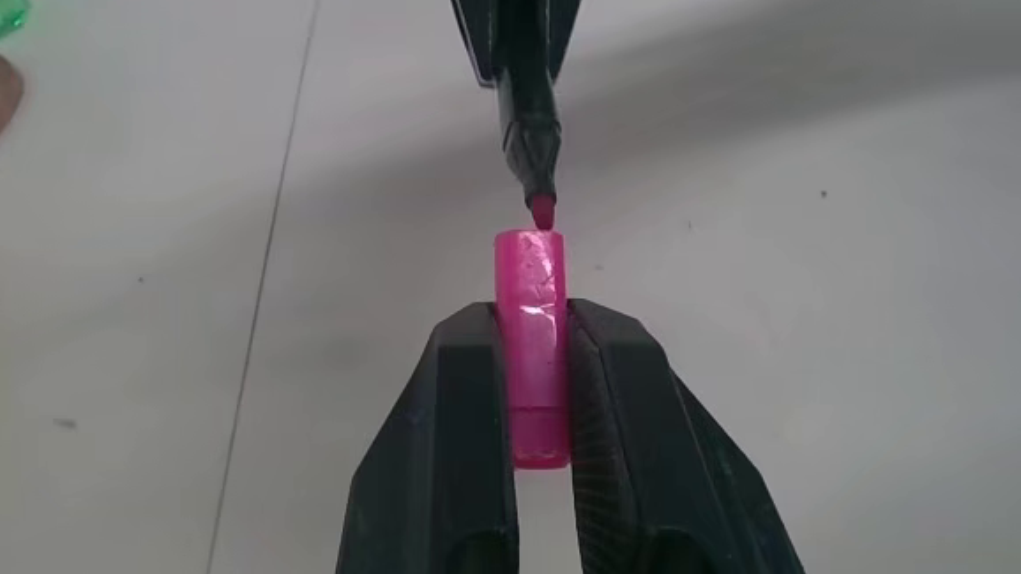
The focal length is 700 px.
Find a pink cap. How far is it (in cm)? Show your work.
Pixel: (527, 255)
Endpoints: (529, 230), (537, 468)
Apparent size = sqrt((537 - 529)**2 + (468 - 230)**2) = 238 px
Real size ~ 3.3 cm
Depth = focal length * real size / apparent size = 700 * 3.3 / 238 = 9.7 cm
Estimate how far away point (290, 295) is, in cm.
31.6
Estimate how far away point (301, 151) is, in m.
0.371
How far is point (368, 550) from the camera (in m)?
0.061
